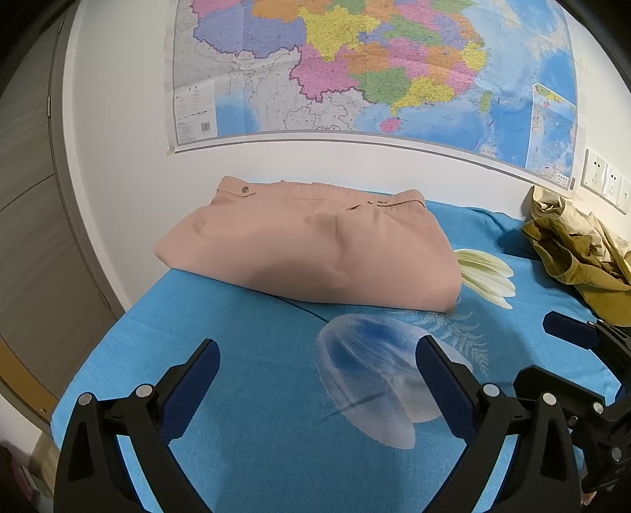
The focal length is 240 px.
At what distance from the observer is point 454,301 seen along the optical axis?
23.2cm

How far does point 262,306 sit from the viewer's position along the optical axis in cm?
25.1

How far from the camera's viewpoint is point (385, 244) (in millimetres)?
265

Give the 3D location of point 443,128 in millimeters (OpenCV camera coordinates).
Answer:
(211, -236, 309)

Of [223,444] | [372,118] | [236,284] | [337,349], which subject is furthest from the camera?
[372,118]

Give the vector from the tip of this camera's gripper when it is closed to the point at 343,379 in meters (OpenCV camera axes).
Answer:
(0.023, 0.052, 0.051)

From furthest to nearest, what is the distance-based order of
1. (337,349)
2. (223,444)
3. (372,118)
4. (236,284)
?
1. (372,118)
2. (236,284)
3. (337,349)
4. (223,444)

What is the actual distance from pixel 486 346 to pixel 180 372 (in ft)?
0.846

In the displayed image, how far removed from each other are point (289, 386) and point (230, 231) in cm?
23.0

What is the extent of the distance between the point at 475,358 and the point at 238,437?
0.218m

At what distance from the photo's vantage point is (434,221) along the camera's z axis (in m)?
0.324

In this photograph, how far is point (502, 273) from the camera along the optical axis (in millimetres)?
285

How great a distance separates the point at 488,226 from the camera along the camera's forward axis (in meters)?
0.364

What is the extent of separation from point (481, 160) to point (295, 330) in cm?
40.7

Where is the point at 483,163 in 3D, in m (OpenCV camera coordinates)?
(0.294, -0.188, 0.319)

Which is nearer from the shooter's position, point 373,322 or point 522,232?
point 373,322

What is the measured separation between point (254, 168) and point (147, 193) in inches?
14.89

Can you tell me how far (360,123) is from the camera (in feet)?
1.145

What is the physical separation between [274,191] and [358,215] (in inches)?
7.96

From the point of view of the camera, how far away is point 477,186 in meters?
0.347

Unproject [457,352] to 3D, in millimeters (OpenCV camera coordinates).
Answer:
(137, 78, 195)

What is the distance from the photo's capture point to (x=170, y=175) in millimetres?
500

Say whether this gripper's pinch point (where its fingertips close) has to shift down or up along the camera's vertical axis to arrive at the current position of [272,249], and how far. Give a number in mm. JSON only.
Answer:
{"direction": "up", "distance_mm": 60}

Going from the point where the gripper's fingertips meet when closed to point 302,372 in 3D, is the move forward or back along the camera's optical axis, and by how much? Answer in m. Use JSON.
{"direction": "forward", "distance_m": 0.057}

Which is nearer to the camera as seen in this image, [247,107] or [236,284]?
[236,284]

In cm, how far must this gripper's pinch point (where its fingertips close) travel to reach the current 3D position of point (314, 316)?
10.9

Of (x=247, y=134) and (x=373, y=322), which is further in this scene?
(x=247, y=134)
